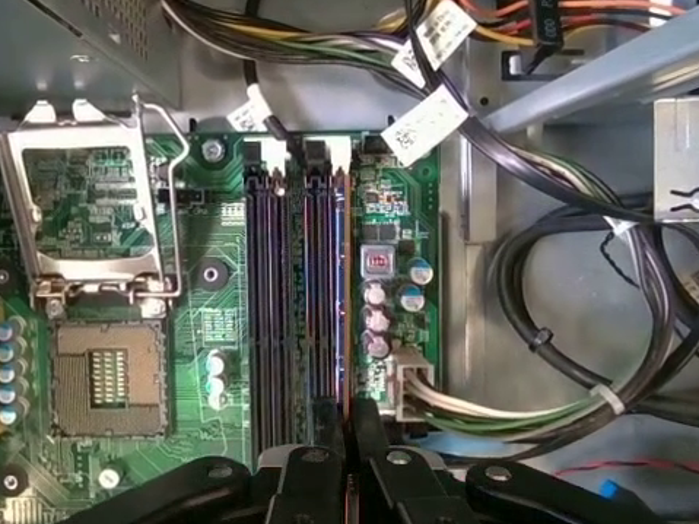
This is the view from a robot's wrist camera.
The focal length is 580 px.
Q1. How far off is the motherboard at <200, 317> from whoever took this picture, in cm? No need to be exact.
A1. 20

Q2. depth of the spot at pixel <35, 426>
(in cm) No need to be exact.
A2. 20

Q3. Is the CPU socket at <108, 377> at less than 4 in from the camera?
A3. No.

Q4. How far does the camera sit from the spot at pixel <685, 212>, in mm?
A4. 166

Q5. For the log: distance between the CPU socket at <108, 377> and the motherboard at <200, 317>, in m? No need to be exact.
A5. 0.04

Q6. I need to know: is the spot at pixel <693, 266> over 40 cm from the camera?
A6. No.

